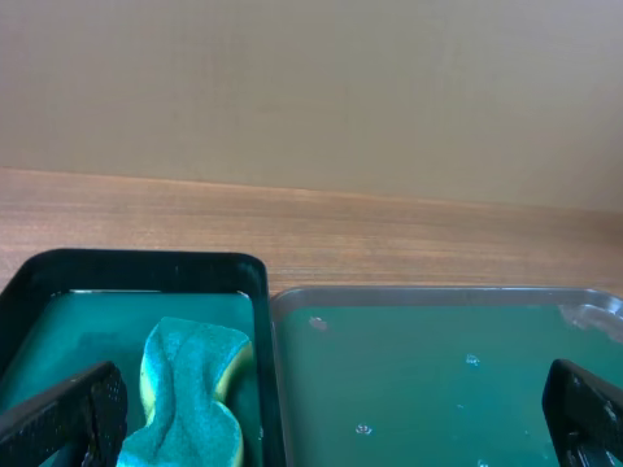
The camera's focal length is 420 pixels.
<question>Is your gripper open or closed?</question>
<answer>My gripper is open, with its two fingers far apart.</answer>
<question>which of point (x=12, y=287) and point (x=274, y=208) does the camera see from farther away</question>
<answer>point (x=274, y=208)</answer>
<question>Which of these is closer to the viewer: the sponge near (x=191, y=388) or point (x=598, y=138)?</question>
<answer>the sponge near (x=191, y=388)</answer>
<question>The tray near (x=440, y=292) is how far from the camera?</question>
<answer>roughly 16.4 in</answer>
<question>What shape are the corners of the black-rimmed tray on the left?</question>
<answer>Its visible corners are rounded.</answer>
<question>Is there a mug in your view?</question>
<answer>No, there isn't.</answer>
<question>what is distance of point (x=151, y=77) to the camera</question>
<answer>roughly 20.2 in</answer>
